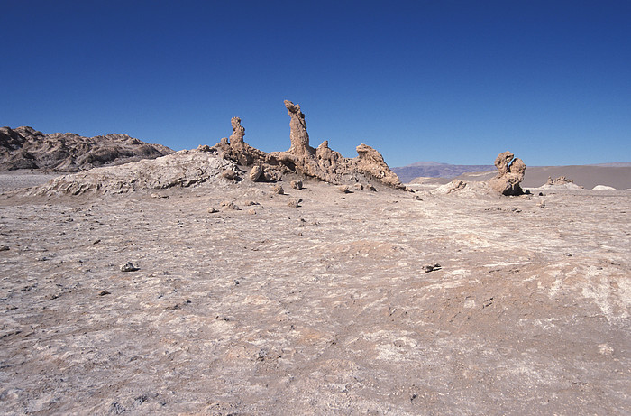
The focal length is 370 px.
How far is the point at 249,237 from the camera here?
7.30 metres

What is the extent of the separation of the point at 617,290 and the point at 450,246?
8.99 feet

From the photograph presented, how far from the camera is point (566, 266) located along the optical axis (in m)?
3.75

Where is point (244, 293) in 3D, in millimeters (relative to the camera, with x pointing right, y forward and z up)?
(-828, 4281, -1002)

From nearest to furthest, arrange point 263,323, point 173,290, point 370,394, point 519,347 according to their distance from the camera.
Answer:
point 370,394 → point 519,347 → point 263,323 → point 173,290

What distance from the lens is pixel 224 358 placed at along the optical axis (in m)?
2.83

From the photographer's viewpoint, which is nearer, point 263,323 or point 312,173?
point 263,323

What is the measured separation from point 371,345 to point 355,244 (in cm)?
320

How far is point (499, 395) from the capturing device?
2254mm

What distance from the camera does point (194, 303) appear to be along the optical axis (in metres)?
3.99

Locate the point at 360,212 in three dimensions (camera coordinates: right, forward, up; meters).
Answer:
(1.29, 10.60, -0.13)

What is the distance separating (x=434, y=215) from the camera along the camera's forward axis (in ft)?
32.2

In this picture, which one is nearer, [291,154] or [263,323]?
[263,323]

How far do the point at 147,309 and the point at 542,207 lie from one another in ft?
40.1

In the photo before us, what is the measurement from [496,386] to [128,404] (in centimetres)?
231

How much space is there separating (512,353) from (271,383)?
179cm

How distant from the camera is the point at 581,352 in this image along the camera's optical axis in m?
2.68

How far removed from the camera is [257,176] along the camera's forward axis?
1398 centimetres

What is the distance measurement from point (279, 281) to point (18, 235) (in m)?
5.77

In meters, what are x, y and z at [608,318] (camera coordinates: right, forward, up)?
(2.44, 3.05, -0.92)

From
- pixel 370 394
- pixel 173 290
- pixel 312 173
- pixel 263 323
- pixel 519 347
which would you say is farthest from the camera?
pixel 312 173

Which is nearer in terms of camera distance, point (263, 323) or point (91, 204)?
point (263, 323)

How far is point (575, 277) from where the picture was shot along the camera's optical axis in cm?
355
